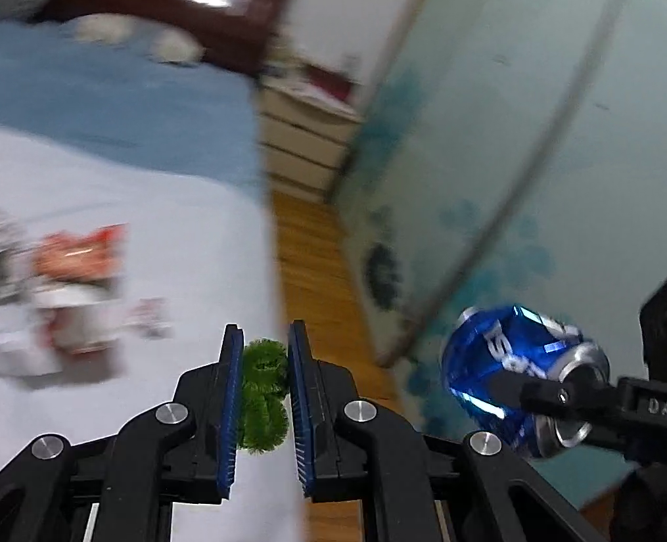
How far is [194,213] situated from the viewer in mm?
578

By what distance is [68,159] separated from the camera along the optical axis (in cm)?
53.8

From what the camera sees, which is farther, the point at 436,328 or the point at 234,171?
the point at 436,328

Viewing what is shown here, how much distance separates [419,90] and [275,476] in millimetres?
1548

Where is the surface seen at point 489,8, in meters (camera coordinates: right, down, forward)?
(0.613, -0.913, 1.158)

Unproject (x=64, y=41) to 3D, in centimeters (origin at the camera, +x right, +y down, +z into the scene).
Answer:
(-93.8, -82.8, 103.2)

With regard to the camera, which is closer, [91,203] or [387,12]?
[91,203]

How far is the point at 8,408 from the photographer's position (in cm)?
21.2

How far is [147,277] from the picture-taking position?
42.1cm

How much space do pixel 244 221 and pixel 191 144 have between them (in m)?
0.29

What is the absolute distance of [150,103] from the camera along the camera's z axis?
880mm

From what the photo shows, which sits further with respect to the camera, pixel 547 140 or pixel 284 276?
pixel 284 276

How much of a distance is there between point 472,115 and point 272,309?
1.02 meters

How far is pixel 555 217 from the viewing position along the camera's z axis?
2.819ft

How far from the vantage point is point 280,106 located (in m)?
1.67

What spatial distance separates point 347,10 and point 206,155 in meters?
1.41

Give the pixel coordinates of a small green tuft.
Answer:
[263,395]

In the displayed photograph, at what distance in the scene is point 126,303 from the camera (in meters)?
0.37
